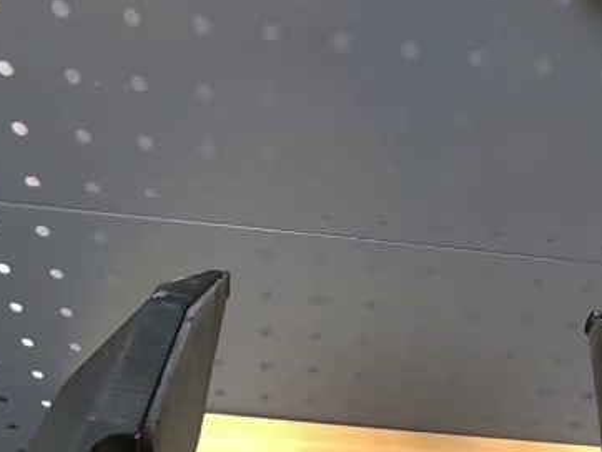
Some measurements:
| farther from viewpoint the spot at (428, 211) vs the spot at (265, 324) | the spot at (265, 324) |
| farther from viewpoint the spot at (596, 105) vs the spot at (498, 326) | the spot at (498, 326) |
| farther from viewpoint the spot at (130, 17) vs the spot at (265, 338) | the spot at (265, 338) |
